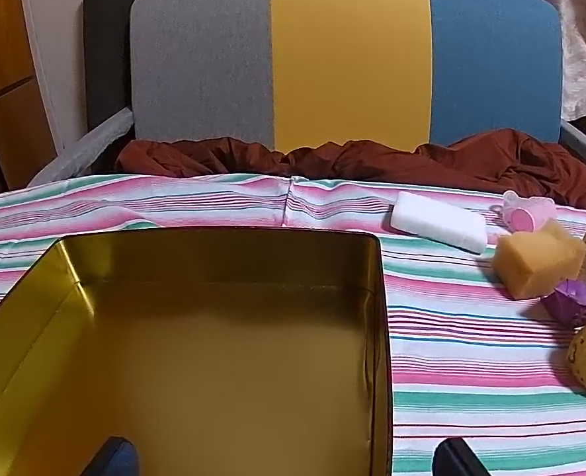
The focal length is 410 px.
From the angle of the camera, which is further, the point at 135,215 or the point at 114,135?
the point at 114,135

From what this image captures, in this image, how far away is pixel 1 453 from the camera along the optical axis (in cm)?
19.4

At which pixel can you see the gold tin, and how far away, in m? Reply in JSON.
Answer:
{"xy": [228, 393], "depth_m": 0.238}

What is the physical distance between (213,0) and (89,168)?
1.702ft

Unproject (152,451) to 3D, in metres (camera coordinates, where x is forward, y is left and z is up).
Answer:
(0.203, 0.084, -0.122)

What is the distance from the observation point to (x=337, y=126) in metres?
0.96

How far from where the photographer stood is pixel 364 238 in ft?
0.92

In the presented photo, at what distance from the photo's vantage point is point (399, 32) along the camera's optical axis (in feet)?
2.84

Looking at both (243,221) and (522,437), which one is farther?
(243,221)

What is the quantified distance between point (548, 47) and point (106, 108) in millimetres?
1230

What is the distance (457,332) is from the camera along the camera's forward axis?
0.904ft

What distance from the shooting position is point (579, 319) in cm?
26.4

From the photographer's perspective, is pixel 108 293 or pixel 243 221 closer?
pixel 108 293

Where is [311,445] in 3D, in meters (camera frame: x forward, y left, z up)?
(0.205, -0.011, -0.115)

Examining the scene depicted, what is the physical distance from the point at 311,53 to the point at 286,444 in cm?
89.7

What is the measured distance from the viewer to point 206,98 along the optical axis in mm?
969

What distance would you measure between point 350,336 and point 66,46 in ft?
4.68

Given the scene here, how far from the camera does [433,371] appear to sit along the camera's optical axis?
9.64 inches
